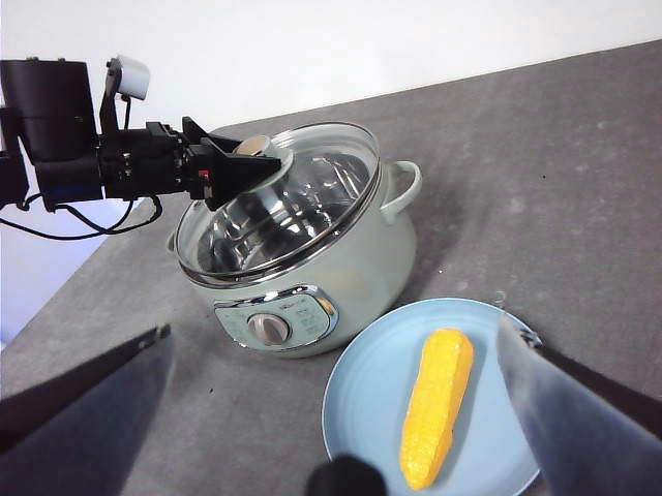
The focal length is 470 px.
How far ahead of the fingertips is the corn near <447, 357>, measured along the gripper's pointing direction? The approach depth from the fingertips to the corn near <447, 357> is about 8.5 in.
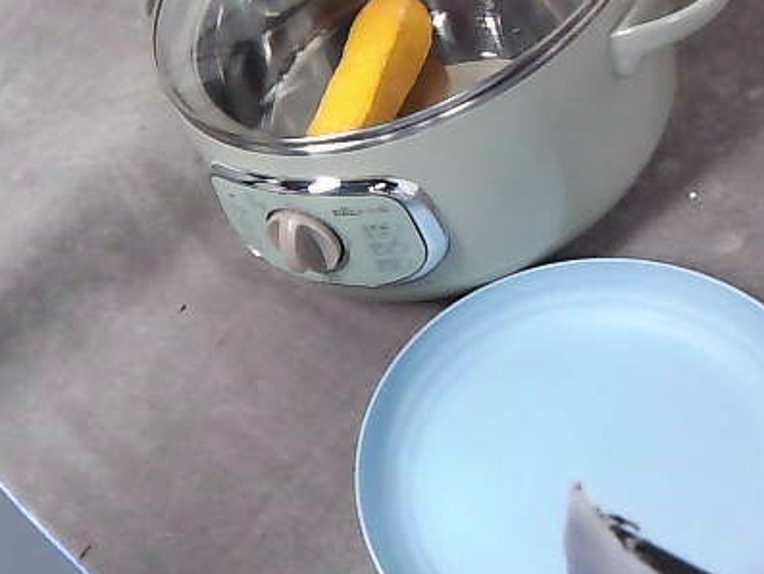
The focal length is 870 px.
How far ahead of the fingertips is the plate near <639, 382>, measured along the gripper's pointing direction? The approach depth from the fingertips to the plate near <639, 382> is about 9.9 in.
